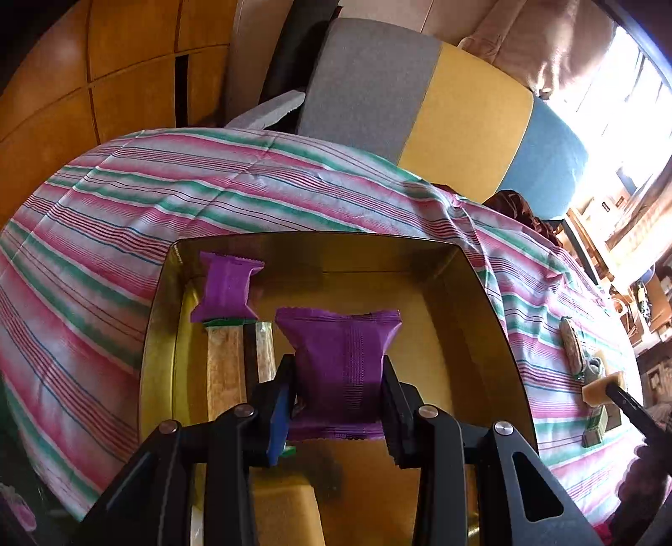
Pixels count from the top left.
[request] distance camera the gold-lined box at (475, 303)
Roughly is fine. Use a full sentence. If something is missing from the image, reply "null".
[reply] The gold-lined box at (475, 303) appears at a camera distance of 0.22 metres.
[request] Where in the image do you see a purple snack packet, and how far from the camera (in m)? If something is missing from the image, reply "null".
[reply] (340, 357), 0.10 metres
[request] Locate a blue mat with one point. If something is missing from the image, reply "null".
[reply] null
